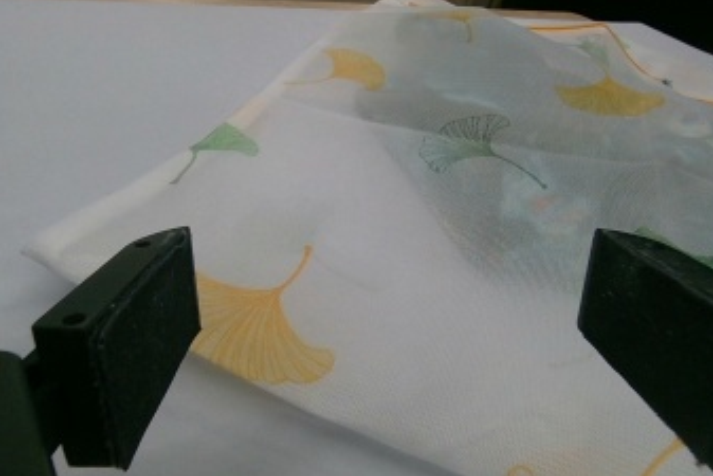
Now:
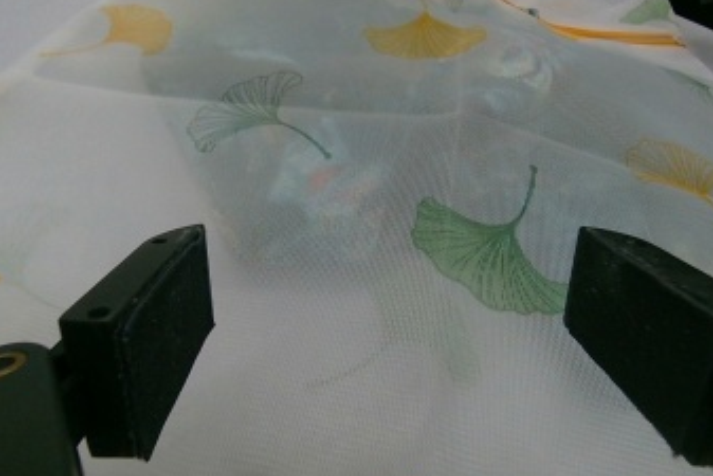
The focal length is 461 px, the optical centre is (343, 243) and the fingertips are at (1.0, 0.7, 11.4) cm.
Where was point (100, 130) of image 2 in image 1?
[344, 146]
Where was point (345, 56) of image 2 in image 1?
[542, 106]
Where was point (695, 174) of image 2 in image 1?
out of view
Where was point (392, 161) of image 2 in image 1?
[600, 196]
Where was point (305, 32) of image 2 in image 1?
[503, 84]
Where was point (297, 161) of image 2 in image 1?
[517, 188]
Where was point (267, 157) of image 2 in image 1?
[491, 182]
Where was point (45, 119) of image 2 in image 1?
[300, 133]
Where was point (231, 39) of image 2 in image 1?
[438, 84]
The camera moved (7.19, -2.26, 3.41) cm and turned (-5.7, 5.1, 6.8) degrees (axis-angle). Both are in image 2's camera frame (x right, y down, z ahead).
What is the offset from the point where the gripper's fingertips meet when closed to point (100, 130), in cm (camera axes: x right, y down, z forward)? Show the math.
In image 1: (344, 146)
Lens distortion: small
Corrected for the turn = (344, 146) rotated by (5.7, -5.1, -6.8) degrees = (288, 99)
Disparity in x = 288 - 100 = 188 px
Pixels from centre = 288 - 343 = -55 px
Depth = (focal length × move right - pixels from centre × move ahead) / disparity = (461 × 7.19 - (-55) × 3.41) / 188 = (3314.59 - (-187.55)) / 188 = 3502.14 / 188 = 18.6 cm
Right of the camera = (x - centre x) × depth / focal length = (100 - 343) × 18.6 / 461 = -9.8 cm
Down from the camera = (y - centre y) × depth / focal length = (130 - 243) × 18.6 / 461 = -4.6 cm
From the fingertips = (right, down, depth) - fingertips = (-9.8, -4.6, 18.6) - (1.0, 0.7, 11.4) = (-10.8, -5.3, 7.2) cm
Between the fingers? no
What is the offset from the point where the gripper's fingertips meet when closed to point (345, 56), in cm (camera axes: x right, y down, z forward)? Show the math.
In image 1: (542, 106)
Lens distortion: small
Corrected for the turn = (542, 106) rotated by (5.7, -5.1, -6.8) degrees = (481, 39)
Disparity in x = 481 - 345 = 136 px
Pixels from centre = 481 - 343 = 138 px
Depth = (focal length × move right - pixels from centre × move ahead) / disparity = (461 × 7.19 - 138 × 3.41) / 136 = (3314.59 - 470.58) / 136 = 2844.01 / 136 = 20.9 cm
Right of the camera = (x - centre x) × depth / focal length = (345 - 343) × 20.9 / 461 = 0.1 cm
Down from the camera = (y - centre y) × depth / focal length = (56 - 243) × 20.9 / 461 = -8.5 cm
From the fingertips = (right, down, depth) - fingertips = (0.1, -8.5, 20.9) - (1.0, 0.7, 11.4) = (-0.9, -9.2, 9.5) cm
Between the fingers? no
